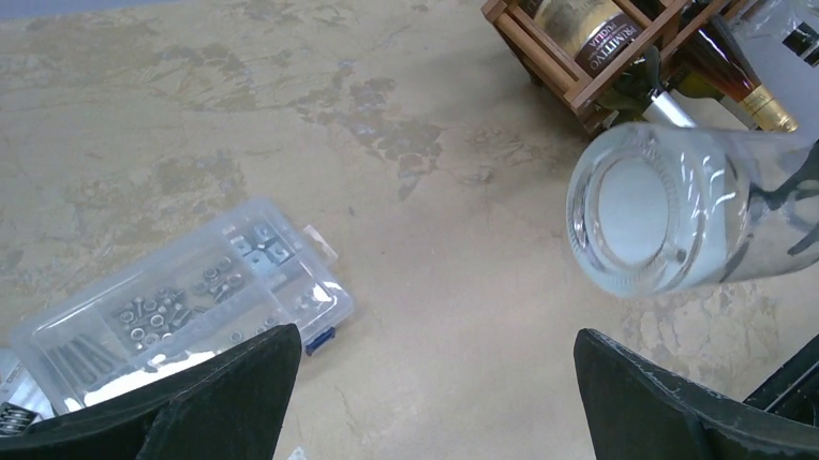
If the gripper heads right from where it is now, is it moving toward the wine bottle located at (587, 26)? Return JSON.
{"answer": true}
In this wrist photo, which way must the wine rack located at (555, 72) be shifted sideways to sit at the horizontal centre? Return JSON.
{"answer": "left"}
Hey, if I nudge the gripper 22cm forward, are the fingertips going to end up short of the wine bottle located at (587, 26)? Return JSON.
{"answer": true}
